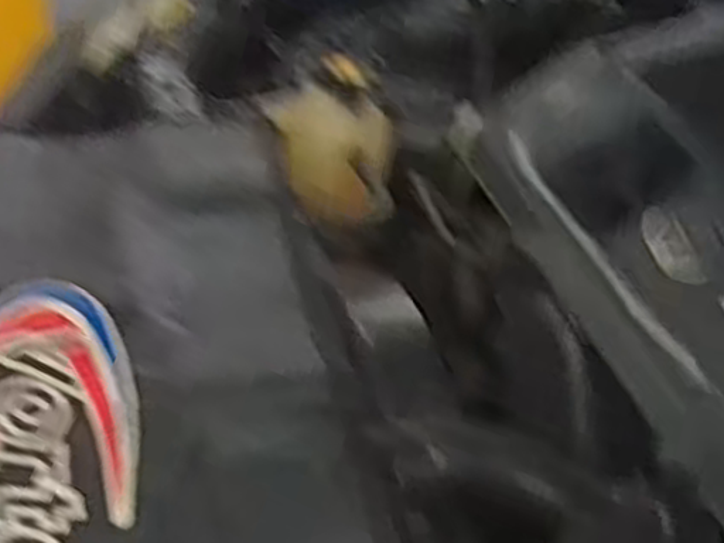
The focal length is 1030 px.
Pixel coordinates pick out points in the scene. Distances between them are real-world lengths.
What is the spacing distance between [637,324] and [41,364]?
0.37 m

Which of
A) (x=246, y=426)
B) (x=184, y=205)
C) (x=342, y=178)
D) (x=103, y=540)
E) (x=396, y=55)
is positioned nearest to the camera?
(x=103, y=540)

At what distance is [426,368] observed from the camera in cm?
72.0

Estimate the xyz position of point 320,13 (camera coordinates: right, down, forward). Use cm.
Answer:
(-4.7, -29.2, 116.8)

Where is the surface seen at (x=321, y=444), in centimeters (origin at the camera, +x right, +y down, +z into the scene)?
(-2.2, 9.6, 57.2)

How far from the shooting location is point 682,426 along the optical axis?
620 mm

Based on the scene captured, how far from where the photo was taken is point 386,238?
37.61 inches

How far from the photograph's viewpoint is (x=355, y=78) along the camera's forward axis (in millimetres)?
936

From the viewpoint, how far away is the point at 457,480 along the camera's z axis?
1.962 ft

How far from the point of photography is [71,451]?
0.57 metres

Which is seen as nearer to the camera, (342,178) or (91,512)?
(91,512)

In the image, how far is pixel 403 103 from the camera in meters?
1.12

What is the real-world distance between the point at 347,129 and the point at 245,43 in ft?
0.95

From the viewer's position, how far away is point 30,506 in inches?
21.15

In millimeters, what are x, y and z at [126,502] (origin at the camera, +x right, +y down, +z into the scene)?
(-123, 121, 540)

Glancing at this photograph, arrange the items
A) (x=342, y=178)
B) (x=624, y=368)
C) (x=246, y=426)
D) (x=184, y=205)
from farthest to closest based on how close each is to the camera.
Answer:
(x=342, y=178), (x=184, y=205), (x=624, y=368), (x=246, y=426)

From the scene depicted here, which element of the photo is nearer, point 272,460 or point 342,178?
point 272,460

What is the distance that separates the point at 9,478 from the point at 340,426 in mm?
180

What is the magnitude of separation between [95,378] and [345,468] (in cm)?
15.8

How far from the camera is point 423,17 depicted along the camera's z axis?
110.2cm

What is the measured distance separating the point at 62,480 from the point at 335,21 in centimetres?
73.3

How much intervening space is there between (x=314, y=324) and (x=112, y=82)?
18.35 inches

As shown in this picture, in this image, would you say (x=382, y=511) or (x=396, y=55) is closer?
(x=382, y=511)
